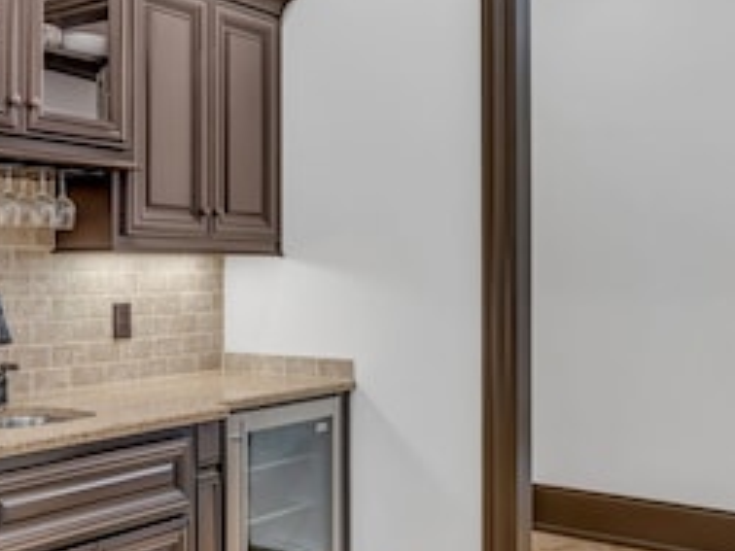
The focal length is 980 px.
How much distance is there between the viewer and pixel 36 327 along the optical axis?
3.15 m

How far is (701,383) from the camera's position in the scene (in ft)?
15.1

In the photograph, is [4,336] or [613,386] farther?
[613,386]

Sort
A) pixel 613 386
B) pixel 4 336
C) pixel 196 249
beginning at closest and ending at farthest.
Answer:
pixel 4 336, pixel 196 249, pixel 613 386

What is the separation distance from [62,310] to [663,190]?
9.36 feet

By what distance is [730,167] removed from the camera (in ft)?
14.9

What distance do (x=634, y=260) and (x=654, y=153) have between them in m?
0.51

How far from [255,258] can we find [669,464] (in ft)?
7.28

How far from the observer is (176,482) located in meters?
2.78

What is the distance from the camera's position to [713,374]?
4.57 meters

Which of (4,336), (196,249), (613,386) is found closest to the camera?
(4,336)

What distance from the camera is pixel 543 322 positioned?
499cm

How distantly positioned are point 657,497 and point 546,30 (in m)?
2.32

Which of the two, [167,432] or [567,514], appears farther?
[567,514]

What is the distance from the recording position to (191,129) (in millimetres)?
3339

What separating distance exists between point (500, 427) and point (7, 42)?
6.34 feet

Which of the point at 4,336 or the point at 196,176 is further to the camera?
the point at 196,176

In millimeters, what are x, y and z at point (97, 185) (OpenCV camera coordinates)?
(-874, -291, 3079)

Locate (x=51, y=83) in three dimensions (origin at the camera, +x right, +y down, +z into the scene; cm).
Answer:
(-91, -55, 272)

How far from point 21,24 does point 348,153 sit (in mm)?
1351

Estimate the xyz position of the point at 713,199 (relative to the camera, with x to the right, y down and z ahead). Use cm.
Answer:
(155, -34, 458)

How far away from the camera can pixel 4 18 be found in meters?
2.54

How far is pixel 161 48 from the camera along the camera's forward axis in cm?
321
